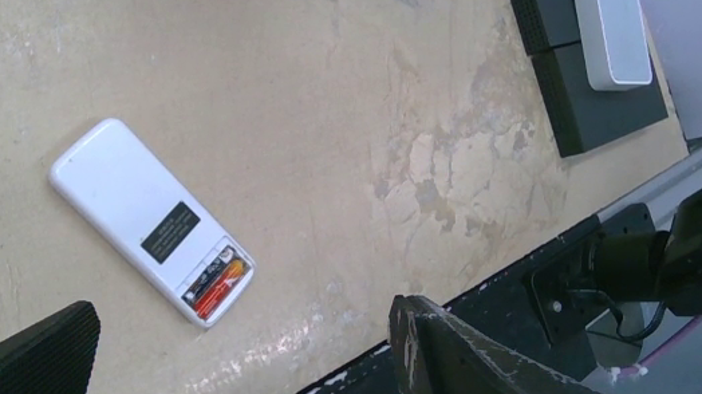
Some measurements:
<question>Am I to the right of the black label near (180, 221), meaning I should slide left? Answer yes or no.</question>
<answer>yes</answer>
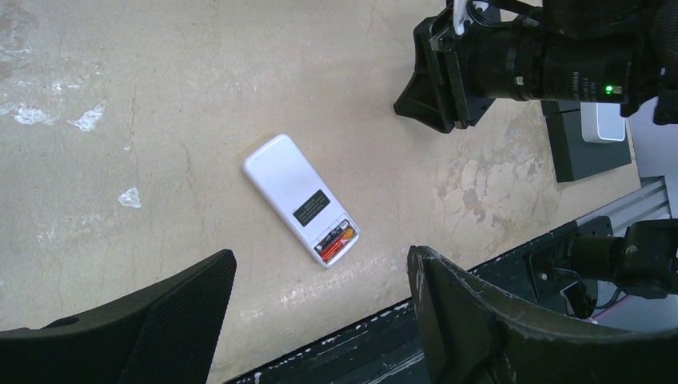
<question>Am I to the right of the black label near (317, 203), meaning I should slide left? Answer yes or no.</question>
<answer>yes</answer>
